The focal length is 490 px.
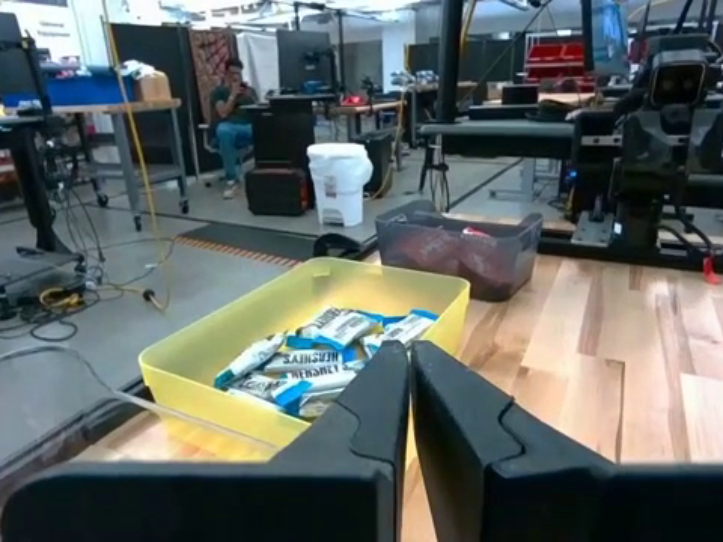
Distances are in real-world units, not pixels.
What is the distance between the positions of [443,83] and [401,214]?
21.92 inches

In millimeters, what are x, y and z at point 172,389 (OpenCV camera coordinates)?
(-136, 85, 350)

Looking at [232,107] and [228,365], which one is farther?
[232,107]

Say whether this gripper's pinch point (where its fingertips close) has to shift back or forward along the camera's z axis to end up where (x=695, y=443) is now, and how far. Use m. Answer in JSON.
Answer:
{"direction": "forward", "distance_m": 0.237}

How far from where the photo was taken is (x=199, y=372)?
42.6 centimetres

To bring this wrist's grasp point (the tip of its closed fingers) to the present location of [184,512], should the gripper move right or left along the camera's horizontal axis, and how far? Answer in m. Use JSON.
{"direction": "left", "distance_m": 0.024}

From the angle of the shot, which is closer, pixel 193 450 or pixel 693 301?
pixel 193 450

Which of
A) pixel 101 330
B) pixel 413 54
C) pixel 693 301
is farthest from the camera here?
pixel 413 54

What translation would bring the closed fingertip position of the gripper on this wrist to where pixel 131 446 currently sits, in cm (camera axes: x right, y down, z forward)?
(-18.8, 11.5, 26.4)

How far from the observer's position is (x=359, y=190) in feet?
13.065

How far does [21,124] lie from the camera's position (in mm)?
2817

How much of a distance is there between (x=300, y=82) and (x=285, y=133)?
53.2 centimetres

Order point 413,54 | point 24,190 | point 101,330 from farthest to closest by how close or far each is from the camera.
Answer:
1. point 413,54
2. point 24,190
3. point 101,330

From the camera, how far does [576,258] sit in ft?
2.315

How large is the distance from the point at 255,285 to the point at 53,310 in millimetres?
1125

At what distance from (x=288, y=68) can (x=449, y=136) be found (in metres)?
3.737

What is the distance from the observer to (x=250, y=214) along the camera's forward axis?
4.411 m

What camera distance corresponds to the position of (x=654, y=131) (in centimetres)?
47.3

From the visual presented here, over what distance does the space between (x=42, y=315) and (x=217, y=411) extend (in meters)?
2.877

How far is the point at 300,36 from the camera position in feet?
14.335

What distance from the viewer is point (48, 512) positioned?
0.036 meters

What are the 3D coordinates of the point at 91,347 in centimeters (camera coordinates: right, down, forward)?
(-129.2, 36.4, 232.2)

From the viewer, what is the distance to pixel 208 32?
14.970ft

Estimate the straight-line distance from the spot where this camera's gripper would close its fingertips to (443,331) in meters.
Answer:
0.323

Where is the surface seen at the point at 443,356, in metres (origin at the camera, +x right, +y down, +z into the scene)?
(0.016, 0.016, 0.094)

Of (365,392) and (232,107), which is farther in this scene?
(232,107)

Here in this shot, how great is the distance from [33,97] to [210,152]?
215.9cm
